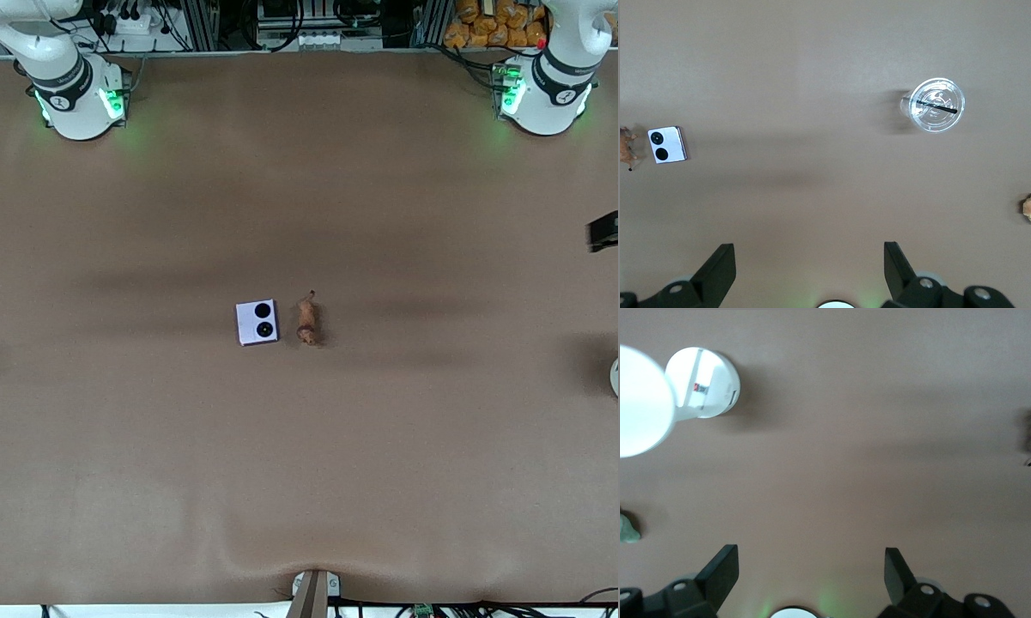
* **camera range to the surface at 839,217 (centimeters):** 64.7
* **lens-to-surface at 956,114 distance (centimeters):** 43.9
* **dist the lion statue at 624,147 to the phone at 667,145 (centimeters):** 10.7
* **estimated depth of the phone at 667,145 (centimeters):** 61.3
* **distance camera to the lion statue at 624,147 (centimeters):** 61.5
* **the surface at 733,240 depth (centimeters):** 67.8
